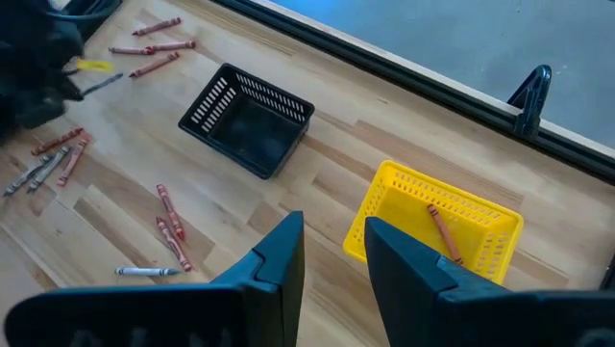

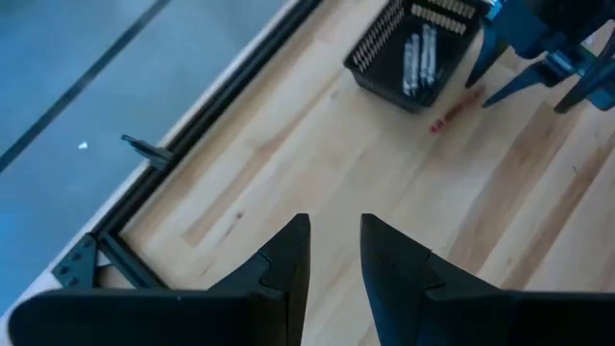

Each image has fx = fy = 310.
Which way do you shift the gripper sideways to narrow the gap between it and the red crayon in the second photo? right
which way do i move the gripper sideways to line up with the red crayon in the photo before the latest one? left
